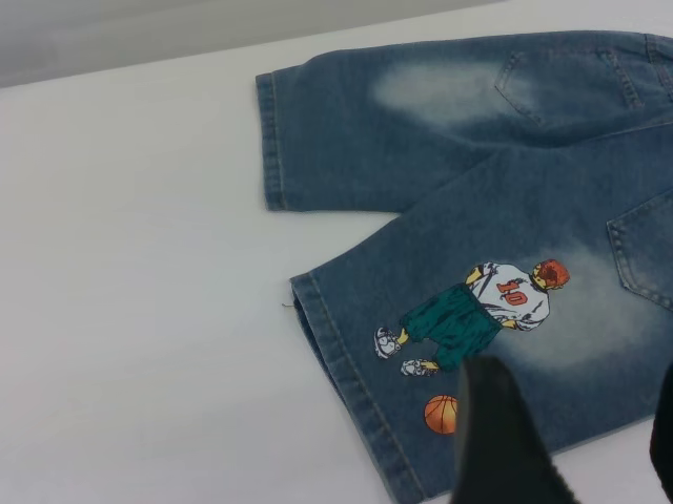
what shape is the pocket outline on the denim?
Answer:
five-sided, with a pointed bottom
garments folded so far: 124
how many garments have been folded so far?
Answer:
124 garments
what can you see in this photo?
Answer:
a pair of denim shorts with a cartoon basketball player on them, a pale tabletop and part of a dark gripper.
Report the depth value at the spot located at (462, 347). [centimetres]
Answer:
47.5cm
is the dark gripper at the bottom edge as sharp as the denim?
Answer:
no, the gripper looks blurry while the denim is fairly sharp.
